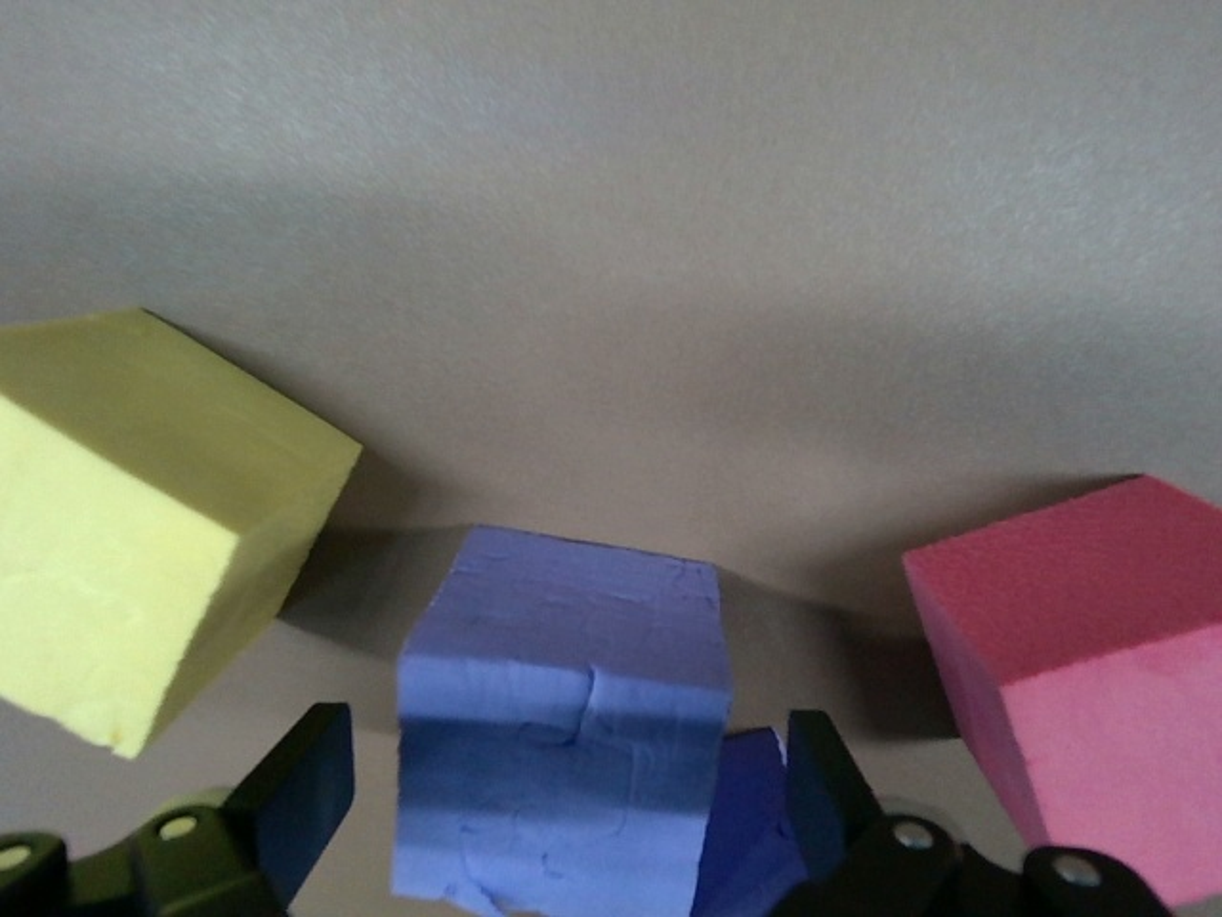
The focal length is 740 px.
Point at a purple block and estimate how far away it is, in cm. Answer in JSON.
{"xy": [566, 667], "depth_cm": 13.3}
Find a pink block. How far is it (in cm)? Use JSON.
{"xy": [1072, 616], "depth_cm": 14.1}
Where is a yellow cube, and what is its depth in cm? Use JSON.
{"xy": [172, 488], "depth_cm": 13.1}
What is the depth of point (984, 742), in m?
0.17
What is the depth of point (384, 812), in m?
0.22
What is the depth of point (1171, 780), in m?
0.13
